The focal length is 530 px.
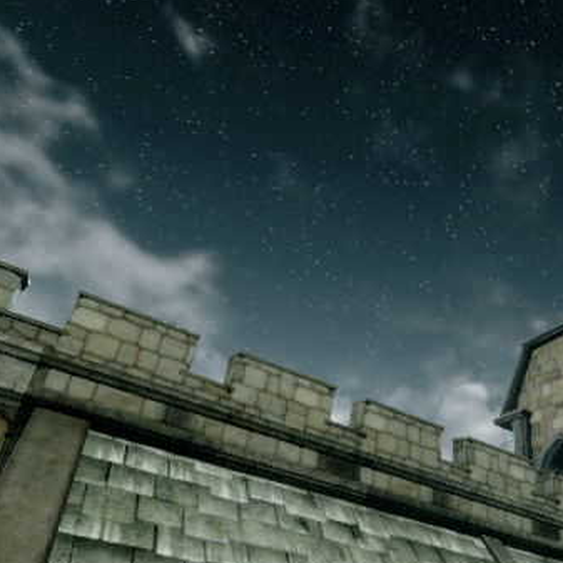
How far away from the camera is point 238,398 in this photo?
33.0 feet

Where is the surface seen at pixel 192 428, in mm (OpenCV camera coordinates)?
(-1544, 2679, 9385)

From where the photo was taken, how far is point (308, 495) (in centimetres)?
974

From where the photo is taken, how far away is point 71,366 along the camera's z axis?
29.6ft

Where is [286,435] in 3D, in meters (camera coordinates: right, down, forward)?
(0.11, 3.02, 9.98)

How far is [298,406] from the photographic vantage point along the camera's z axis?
1050 centimetres

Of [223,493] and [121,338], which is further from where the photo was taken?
[121,338]

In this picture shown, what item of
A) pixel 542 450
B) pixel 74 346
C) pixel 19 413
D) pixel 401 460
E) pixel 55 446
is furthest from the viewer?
pixel 542 450

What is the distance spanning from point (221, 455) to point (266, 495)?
1.08m

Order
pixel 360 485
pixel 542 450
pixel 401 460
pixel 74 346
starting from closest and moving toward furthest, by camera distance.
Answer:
1. pixel 74 346
2. pixel 360 485
3. pixel 401 460
4. pixel 542 450

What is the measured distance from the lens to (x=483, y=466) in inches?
465

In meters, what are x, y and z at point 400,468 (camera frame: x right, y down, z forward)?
(2.51, 4.01, 10.62)

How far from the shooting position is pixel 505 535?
439 inches

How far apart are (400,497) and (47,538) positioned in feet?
22.4

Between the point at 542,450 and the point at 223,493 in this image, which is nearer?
the point at 223,493

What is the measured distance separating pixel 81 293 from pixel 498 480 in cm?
996

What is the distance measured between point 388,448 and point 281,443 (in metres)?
2.54

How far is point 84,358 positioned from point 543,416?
15601 millimetres

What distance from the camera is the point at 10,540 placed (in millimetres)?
6074

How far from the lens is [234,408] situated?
978 cm

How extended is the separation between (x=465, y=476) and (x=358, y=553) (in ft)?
13.2

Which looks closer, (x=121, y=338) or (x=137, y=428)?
(x=137, y=428)

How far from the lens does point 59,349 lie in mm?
9177
